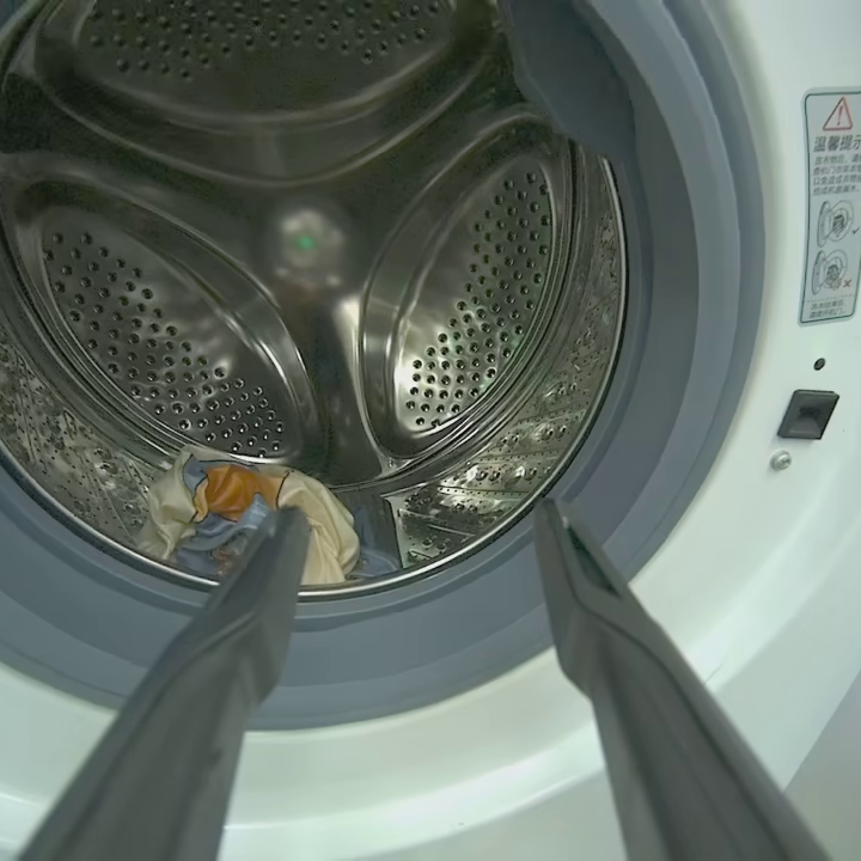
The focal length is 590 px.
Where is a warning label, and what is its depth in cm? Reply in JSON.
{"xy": [835, 202], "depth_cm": 18.8}
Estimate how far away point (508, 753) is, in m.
0.28
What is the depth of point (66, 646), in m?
0.21
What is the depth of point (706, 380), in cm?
20.2
